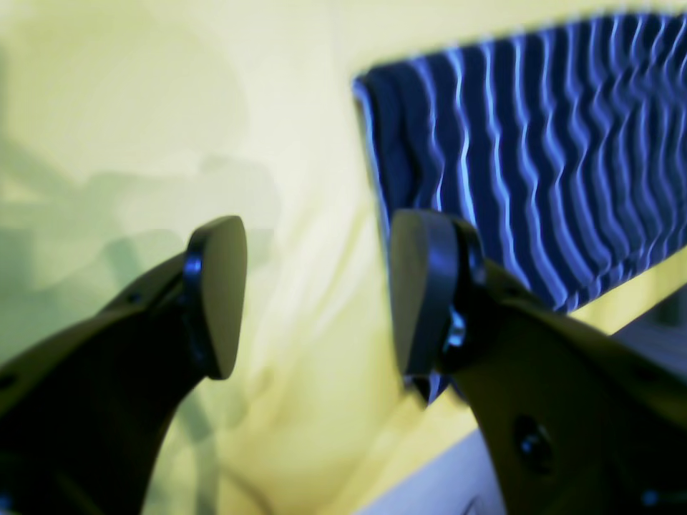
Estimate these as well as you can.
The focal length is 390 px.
Depth of pixel (123, 249) from the viewer?
(A) 67 centimeters
(B) 33 centimeters
(C) 16 centimeters
C

In terms of distance to the camera, which is greater: pixel (346, 169) or pixel (189, 96)?
(A) pixel (189, 96)
(B) pixel (346, 169)
B

Nearer to camera: pixel (186, 95), or pixel (344, 238)?
(A) pixel (186, 95)
(B) pixel (344, 238)
A

Which one is more in the foreground, pixel (58, 23) or pixel (304, 173)?
(A) pixel (304, 173)
(B) pixel (58, 23)
B

